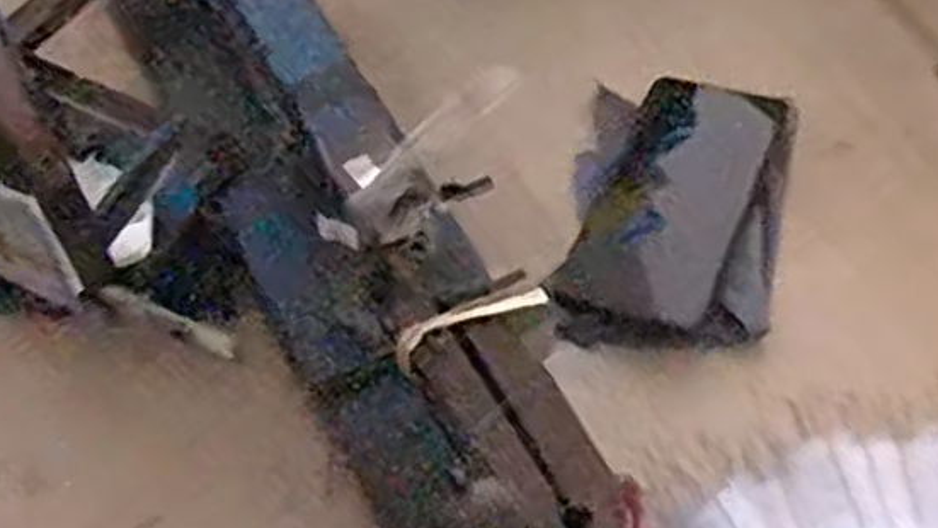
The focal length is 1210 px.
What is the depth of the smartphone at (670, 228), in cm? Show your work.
Opposite edges: (670, 78), (670, 346)
True span parallel to the image plane: about 14.2 cm
Apparent span = 346 - 78 = 268 px
Distance = focal length * true span / apparent span = 1210 * 14.2 / 268 = 64.1 cm
